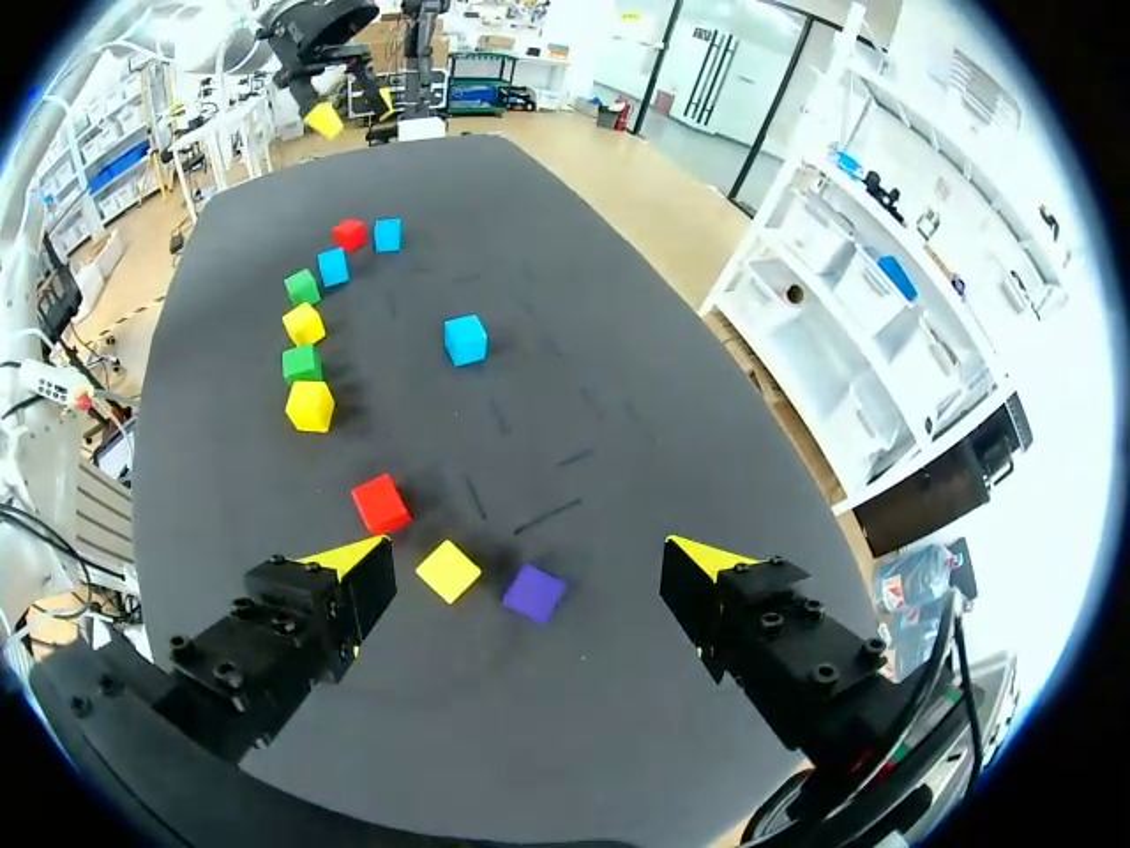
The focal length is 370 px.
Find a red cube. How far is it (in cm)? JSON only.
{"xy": [378, 502], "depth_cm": 22.6}
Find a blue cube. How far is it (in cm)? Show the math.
Pixel: (465, 334)
Opposite edges: (460, 319), (471, 363)
Apparent span = √((471 - 460)² + (363 - 319)²) = 45 px
True span ≈ 4.1 cm
Depth = focal length · true span / apparent span = 370 · 4.1 / 45 = 33.7 cm
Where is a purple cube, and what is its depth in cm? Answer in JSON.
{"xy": [535, 592], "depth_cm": 21.4}
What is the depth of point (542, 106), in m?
3.184
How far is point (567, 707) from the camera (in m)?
0.200
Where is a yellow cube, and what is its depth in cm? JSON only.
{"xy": [445, 569], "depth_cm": 21.2}
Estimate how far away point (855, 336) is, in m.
0.920
